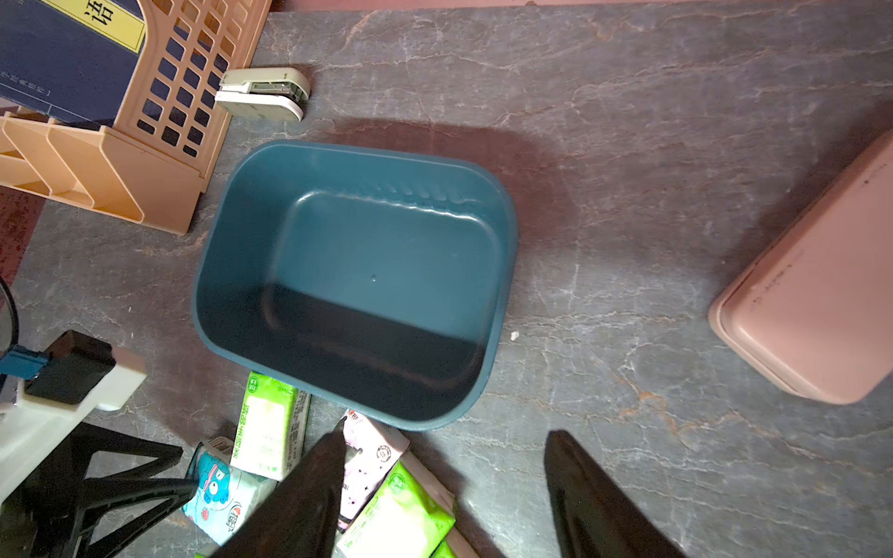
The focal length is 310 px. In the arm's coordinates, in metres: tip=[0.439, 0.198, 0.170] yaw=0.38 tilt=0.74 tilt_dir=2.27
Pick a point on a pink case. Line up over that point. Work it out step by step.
Pink case: pixel (804, 312)
Spot straight below the gripper: (497, 393)
Gap right in the picture ≈ 0.177 m
Gap up in the picture ≈ 0.050 m
Picture right, in the arm's axes = (cos(yaw), sin(yaw)) = (cos(0.38), sin(0.38)) = (0.929, 0.371)
Picture up, in the arm's axes = (-sin(yaw), cos(yaw)) = (-0.371, 0.929)
Move = gap right × picture right + gap up × picture up = 0.177 × (0.929, 0.371) + 0.050 × (-0.371, 0.929) = (0.146, 0.112) m
Goal = tip + move = (0.439, 0.198) + (0.146, 0.112) = (0.585, 0.310) m
Distance to move = √(0.146² + 0.112²) = 0.184 m
Lined up to begin with (within 0.02 m)? 0.184 ≥ 0.02, so no
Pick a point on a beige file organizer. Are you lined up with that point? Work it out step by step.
Beige file organizer: pixel (131, 171)
Spot straight below the gripper: (497, 393)
Gap right in the picture ≈ -0.322 m
Gap up in the picture ≈ 0.179 m
Picture right, in the arm's axes = (cos(yaw), sin(yaw)) = (cos(0.38), sin(0.38)) = (0.929, 0.371)
Picture up, in the arm's axes = (-sin(yaw), cos(yaw)) = (-0.371, 0.929)
Move = gap right × picture right + gap up × picture up = -0.322 × (0.929, 0.371) + 0.179 × (-0.371, 0.929) = (-0.366, 0.047) m
Goal = tip + move = (0.439, 0.198) + (-0.366, 0.047) = (0.073, 0.245) m
Distance to move = √((-0.366)² + 0.047²) = 0.369 m
Lined up (within 0.02 m)? 0.369 ≥ 0.02, so no
